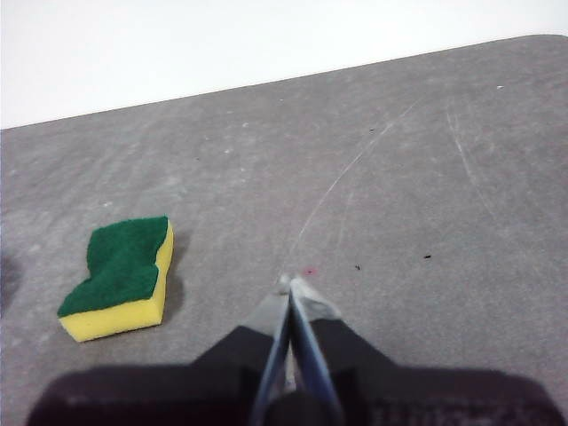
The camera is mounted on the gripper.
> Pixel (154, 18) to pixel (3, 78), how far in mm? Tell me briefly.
308mm or so.
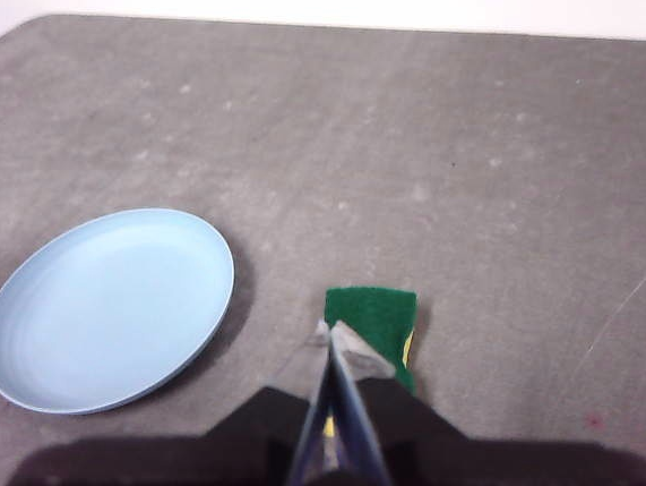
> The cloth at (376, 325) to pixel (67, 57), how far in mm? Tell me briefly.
699mm or so.
